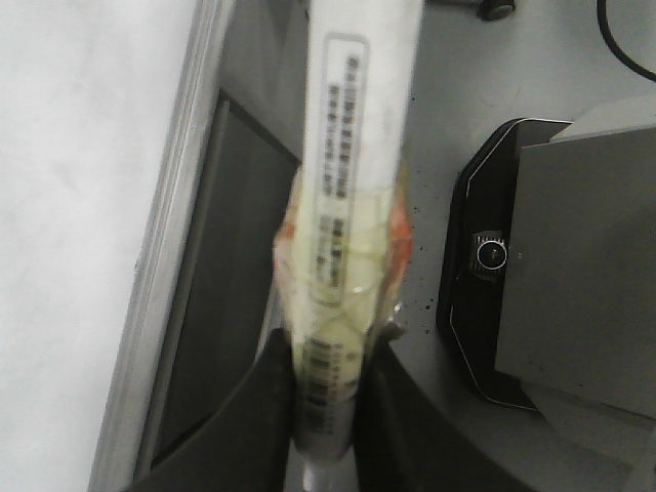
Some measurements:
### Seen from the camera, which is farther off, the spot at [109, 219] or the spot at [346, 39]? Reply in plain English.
I think the spot at [109, 219].

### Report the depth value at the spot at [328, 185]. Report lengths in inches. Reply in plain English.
Close to 3.0 inches.

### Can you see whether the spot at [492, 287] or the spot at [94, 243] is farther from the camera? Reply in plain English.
Probably the spot at [492, 287].

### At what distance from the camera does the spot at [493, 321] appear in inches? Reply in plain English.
About 34.2 inches.

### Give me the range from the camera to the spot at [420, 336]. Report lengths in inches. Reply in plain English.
Roughly 39.7 inches from the viewpoint.

